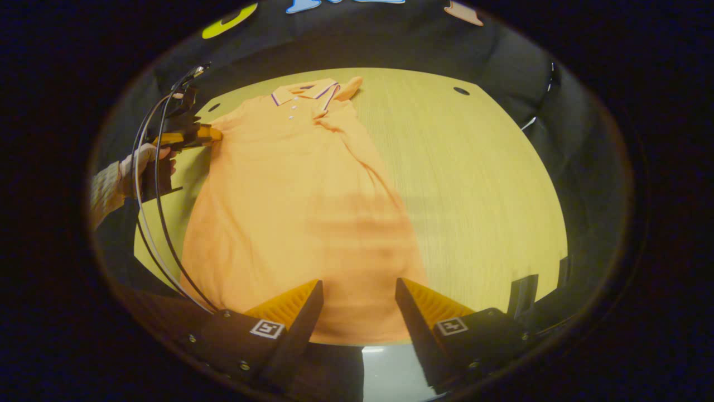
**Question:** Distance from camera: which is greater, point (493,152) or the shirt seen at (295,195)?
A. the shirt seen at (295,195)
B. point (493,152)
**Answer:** B

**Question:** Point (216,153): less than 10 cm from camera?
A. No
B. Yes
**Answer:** A

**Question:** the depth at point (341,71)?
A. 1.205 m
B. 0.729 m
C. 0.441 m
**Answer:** C

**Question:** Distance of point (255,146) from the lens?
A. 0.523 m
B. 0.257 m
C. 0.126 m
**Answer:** B

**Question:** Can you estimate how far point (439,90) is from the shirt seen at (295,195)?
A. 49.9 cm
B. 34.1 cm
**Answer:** A

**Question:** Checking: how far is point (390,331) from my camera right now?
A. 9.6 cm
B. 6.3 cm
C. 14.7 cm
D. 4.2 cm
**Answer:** C

